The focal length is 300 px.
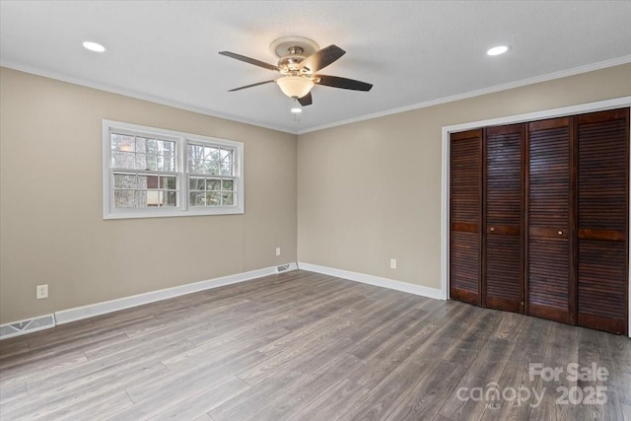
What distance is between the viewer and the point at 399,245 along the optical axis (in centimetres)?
429

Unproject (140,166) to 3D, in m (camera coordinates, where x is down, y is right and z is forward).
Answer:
(-0.55, -2.17, 3.75)

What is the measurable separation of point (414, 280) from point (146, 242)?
3536mm

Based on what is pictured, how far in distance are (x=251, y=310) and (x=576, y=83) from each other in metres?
4.14

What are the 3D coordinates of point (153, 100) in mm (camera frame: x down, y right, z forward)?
(-1383, -2032, 3783)

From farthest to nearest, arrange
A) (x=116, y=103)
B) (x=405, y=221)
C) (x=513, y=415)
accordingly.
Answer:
(x=405, y=221) → (x=116, y=103) → (x=513, y=415)

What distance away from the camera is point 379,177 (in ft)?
14.7

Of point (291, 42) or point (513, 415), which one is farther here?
point (291, 42)

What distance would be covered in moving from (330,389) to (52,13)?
321 cm

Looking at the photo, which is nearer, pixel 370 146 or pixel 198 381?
pixel 198 381

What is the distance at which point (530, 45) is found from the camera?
2510mm

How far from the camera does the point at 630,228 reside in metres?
2.74

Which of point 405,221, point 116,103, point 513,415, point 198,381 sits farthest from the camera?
point 405,221

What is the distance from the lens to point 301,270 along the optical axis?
18.0 ft

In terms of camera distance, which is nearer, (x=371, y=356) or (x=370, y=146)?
(x=371, y=356)

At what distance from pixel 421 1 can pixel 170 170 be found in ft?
11.3

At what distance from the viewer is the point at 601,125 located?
2.88 m

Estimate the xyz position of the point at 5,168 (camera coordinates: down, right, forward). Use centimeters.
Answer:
(-40, -291, 283)

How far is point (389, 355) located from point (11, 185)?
380cm

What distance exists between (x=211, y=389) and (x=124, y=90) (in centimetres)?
335

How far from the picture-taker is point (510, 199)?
3395 millimetres

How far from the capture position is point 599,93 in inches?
113

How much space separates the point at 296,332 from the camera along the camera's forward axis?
9.59 feet
